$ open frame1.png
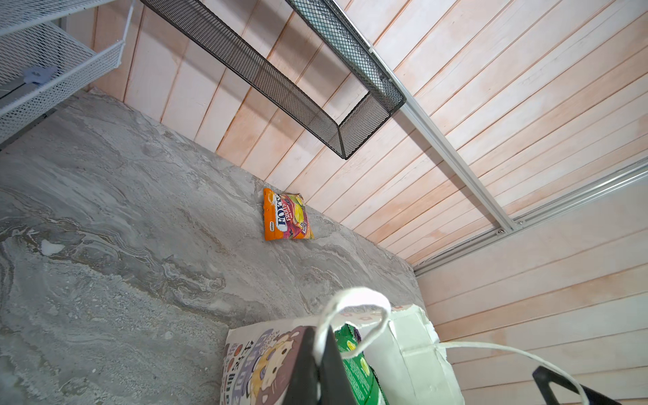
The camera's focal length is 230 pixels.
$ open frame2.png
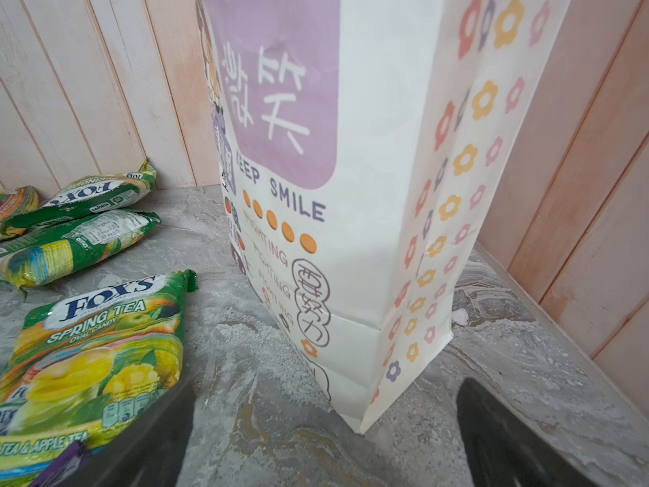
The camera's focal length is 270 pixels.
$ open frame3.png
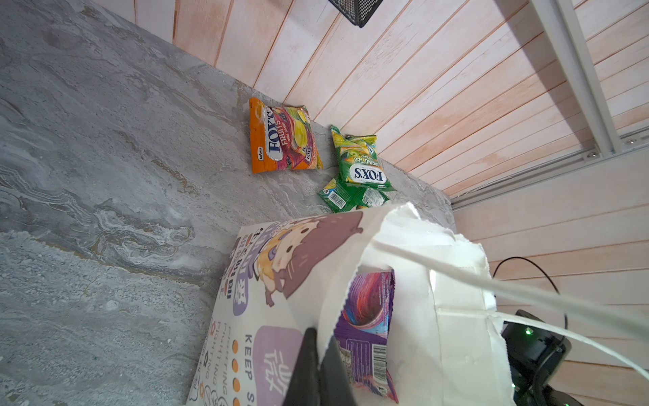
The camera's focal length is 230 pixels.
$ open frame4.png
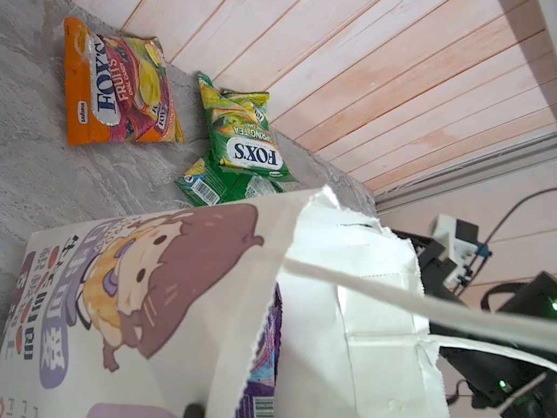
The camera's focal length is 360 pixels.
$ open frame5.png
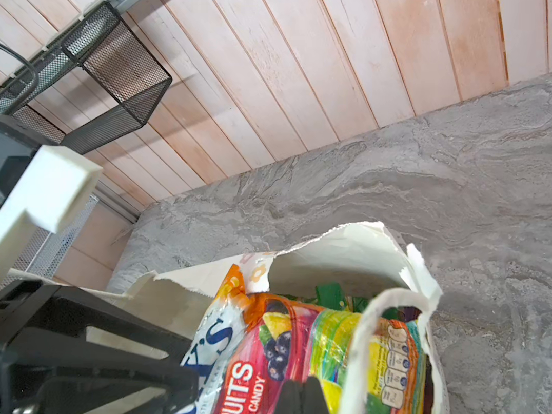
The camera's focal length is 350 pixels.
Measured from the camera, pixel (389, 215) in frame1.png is 0.77 m away.
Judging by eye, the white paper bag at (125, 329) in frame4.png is 0.11 m from the camera.
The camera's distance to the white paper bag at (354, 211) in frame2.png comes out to 0.10 m.
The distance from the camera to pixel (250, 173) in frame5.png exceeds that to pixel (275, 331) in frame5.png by 0.56 m.
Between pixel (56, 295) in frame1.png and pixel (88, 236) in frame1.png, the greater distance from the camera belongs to pixel (88, 236) in frame1.png.
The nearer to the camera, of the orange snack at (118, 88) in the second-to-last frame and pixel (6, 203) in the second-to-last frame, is pixel (6, 203) in the second-to-last frame.
